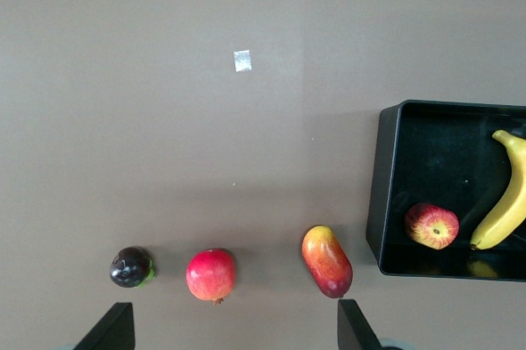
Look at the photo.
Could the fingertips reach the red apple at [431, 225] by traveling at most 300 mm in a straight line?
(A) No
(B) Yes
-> (A)
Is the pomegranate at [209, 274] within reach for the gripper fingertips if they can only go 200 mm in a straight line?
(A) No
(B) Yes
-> (A)
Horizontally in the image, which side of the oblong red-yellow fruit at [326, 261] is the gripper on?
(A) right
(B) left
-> (B)
